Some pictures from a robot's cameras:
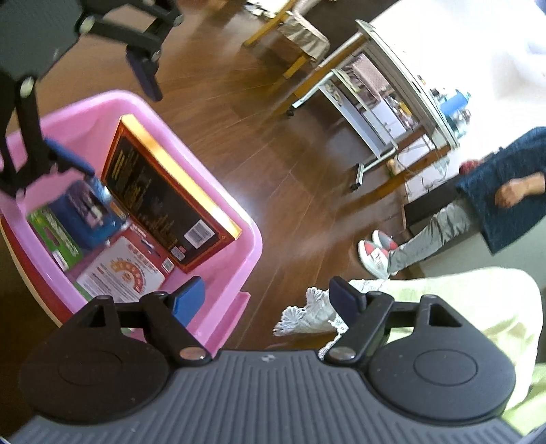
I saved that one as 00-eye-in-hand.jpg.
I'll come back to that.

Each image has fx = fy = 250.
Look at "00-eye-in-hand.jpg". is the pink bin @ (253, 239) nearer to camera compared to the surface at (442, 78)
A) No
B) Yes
B
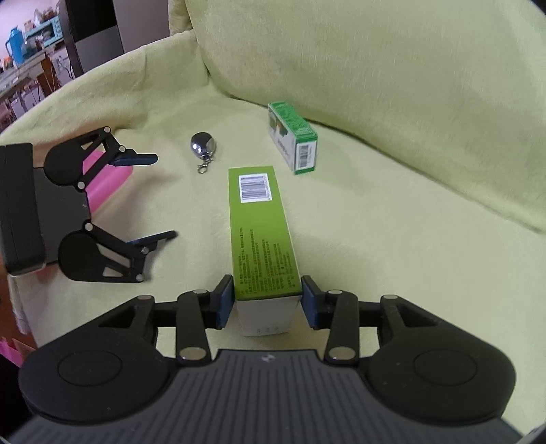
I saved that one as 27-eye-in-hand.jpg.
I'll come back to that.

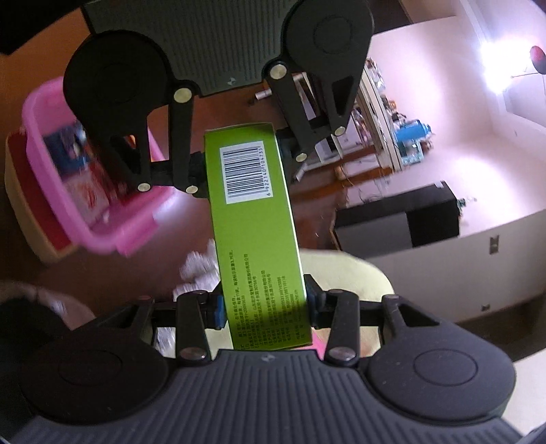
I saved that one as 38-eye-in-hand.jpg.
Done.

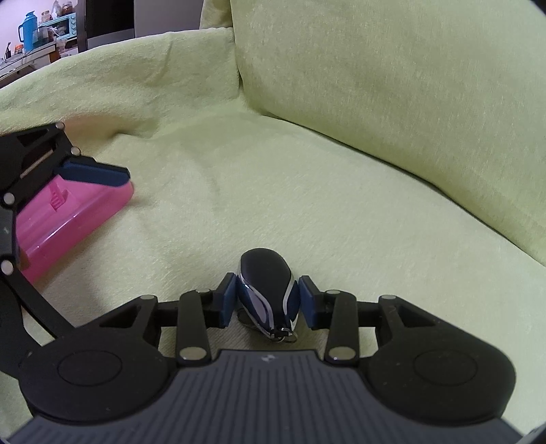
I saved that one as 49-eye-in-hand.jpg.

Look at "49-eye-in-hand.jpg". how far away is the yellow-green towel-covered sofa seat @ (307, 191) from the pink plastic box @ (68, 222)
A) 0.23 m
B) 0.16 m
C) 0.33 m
A
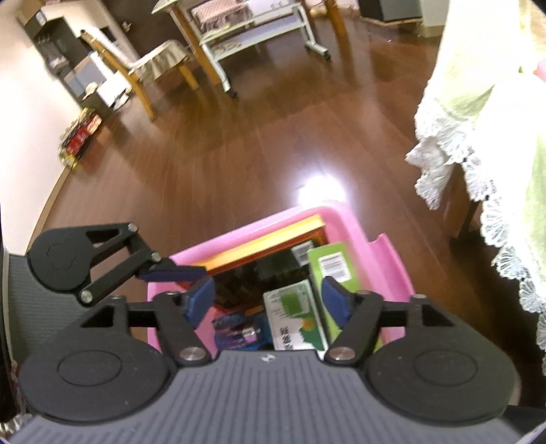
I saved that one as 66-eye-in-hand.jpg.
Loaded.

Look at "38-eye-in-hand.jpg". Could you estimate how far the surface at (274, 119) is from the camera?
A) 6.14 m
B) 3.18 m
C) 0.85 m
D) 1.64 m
D
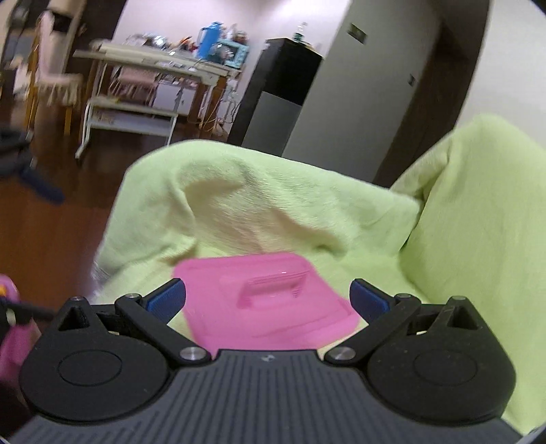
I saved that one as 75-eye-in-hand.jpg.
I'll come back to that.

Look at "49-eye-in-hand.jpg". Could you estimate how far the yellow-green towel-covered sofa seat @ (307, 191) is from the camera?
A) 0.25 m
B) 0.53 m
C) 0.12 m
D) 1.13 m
A
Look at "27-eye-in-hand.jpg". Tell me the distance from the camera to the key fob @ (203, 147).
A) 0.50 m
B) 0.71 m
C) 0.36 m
C
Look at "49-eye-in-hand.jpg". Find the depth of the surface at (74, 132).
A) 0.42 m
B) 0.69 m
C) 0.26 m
C
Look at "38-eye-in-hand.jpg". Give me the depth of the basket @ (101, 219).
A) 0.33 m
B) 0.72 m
A
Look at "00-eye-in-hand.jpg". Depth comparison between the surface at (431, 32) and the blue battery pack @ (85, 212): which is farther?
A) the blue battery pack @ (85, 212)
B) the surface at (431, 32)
B
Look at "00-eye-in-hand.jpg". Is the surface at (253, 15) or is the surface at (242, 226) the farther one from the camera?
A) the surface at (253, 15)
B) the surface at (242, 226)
A
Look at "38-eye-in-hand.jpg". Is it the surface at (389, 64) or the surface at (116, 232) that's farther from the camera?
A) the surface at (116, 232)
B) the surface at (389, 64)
B
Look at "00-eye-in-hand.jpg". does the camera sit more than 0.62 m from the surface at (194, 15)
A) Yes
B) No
A
